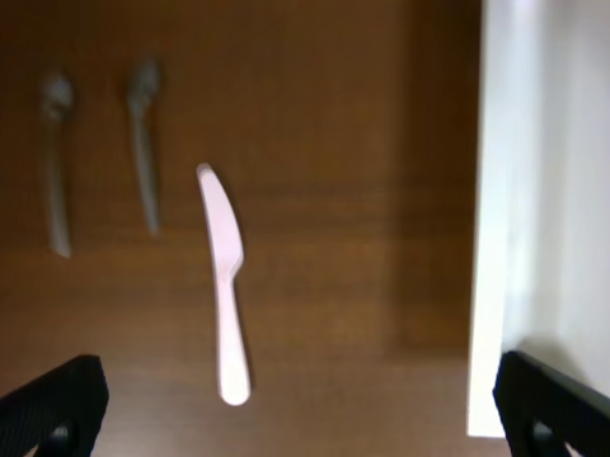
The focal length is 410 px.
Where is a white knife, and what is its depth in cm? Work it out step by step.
Location: (221, 224)
Edge pixels: (216, 177), (239, 404)
Apparent size = √((239 - 216)² + (404 - 177)²) = 228 px
Physical size ≈ 17.2 cm
Distance from the camera = focal length · physical size / apparent size = 410 · 17.2 / 228 = 30.9 cm
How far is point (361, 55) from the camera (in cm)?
30.5
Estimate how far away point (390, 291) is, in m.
0.304
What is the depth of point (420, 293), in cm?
30.3
